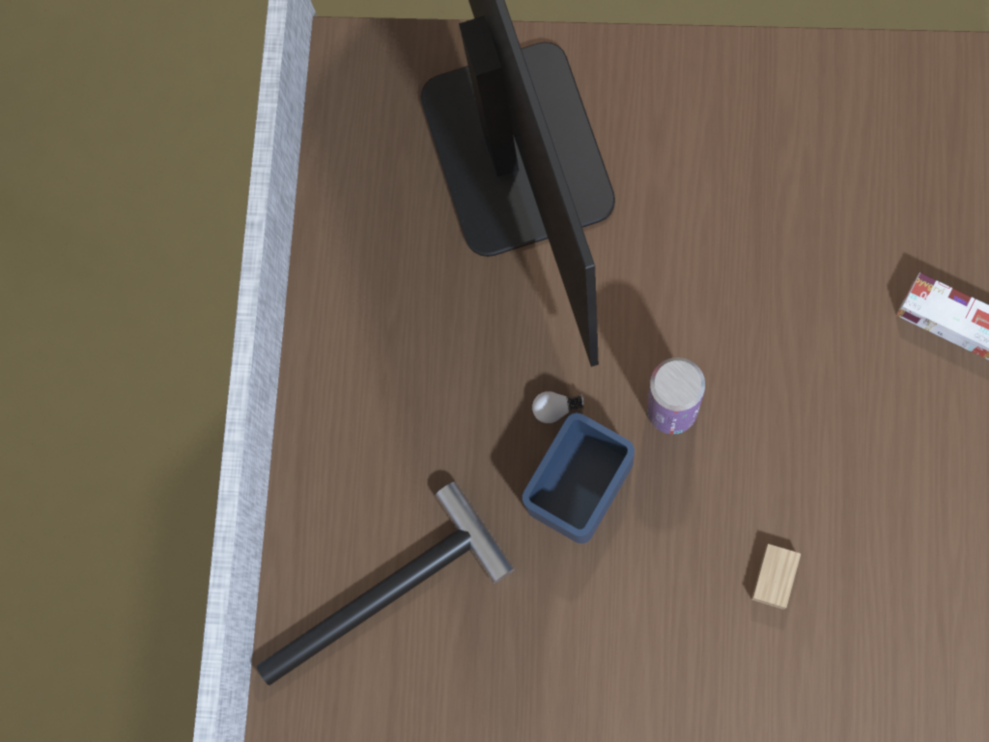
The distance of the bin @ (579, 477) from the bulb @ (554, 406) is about 8 cm.
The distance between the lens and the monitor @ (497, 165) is 160 cm.
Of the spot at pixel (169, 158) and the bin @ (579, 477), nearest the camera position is the bin @ (579, 477).
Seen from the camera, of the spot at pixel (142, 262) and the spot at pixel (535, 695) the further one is the spot at pixel (142, 262).
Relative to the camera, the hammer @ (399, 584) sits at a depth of 153 cm.
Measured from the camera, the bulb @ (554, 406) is 155 cm away.
